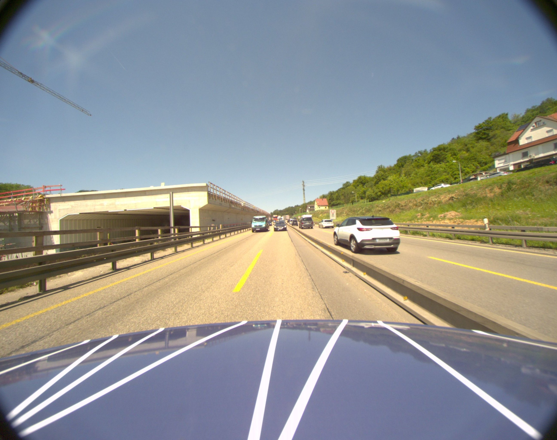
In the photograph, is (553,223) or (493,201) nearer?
(553,223)

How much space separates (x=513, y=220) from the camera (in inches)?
495

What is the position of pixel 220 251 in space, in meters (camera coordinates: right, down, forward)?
(-3.45, 1.69, 11.36)

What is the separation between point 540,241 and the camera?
24.4 feet

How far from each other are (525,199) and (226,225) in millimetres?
36000

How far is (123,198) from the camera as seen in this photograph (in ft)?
77.4

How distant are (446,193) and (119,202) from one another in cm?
5299

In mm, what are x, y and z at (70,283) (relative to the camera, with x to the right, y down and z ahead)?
(-6215, 1826, 5812)

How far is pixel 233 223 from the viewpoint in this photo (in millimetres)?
39796

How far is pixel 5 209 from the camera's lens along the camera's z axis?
21590mm

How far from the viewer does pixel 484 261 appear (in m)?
6.79

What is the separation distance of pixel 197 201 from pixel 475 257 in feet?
78.2

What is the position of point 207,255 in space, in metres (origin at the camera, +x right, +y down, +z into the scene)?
(-3.71, 1.70, 10.06)

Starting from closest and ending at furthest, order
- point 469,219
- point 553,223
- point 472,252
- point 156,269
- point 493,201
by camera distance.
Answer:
point 156,269 < point 472,252 < point 553,223 < point 469,219 < point 493,201

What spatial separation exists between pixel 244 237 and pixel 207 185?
854cm

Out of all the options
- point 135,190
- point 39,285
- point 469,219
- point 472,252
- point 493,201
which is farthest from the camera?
point 493,201

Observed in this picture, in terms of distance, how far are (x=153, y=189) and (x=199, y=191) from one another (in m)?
5.41

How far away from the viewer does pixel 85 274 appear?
17.6ft

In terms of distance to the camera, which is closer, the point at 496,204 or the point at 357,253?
the point at 357,253

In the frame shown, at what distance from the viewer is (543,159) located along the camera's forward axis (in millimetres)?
39340

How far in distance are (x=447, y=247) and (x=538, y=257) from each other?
9.56 feet

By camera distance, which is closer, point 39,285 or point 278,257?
point 39,285

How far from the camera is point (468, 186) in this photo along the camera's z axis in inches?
1359
